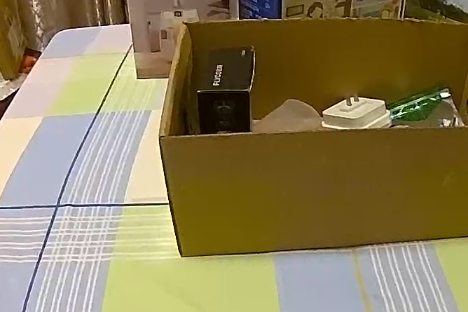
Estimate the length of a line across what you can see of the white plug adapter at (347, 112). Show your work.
True size ≈ 7.5 cm
Edge pixels: (322, 112), (390, 112)
Apparent size = 390 - 322 = 68 px
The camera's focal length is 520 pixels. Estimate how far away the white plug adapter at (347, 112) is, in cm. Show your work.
Depth = focal length × true size / apparent size = 520 × 7.5 / 68 = 57.4 cm
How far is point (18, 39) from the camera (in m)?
1.137
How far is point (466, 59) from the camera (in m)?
0.579
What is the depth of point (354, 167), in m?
0.402
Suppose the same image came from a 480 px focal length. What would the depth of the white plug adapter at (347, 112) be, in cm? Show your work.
Depth = focal length × true size / apparent size = 480 × 7.5 / 68 = 52.9 cm
